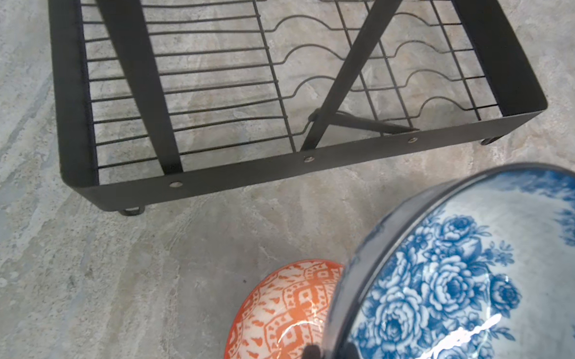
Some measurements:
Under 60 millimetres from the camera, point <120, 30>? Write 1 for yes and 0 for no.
0
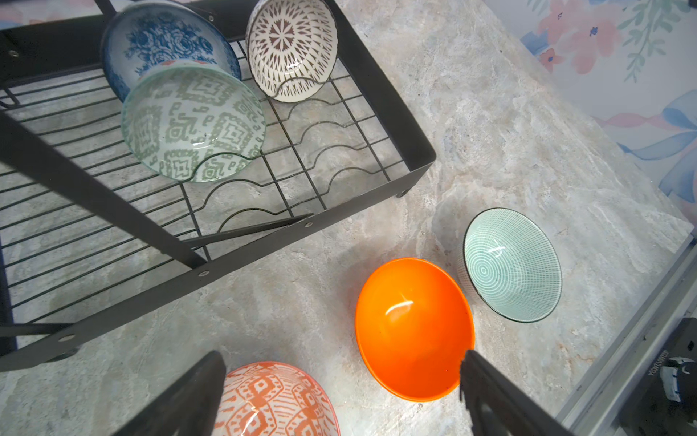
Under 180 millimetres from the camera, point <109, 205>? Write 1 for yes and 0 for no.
1
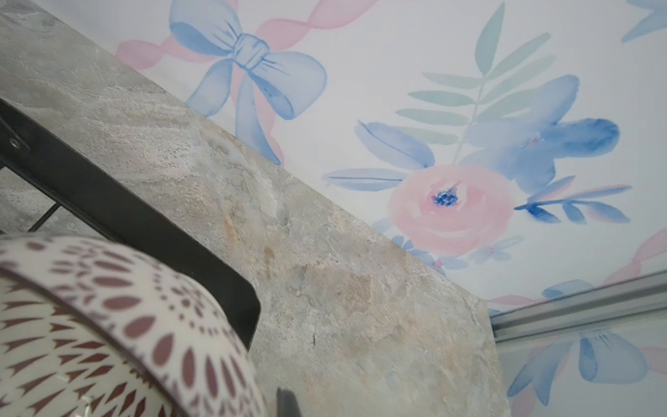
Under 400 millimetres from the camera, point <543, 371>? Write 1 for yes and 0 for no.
0
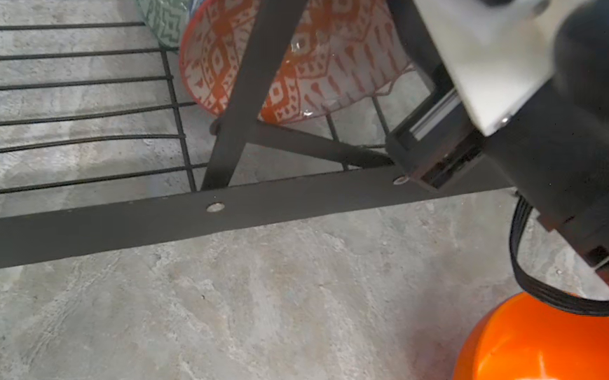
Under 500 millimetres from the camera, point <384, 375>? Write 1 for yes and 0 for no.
1
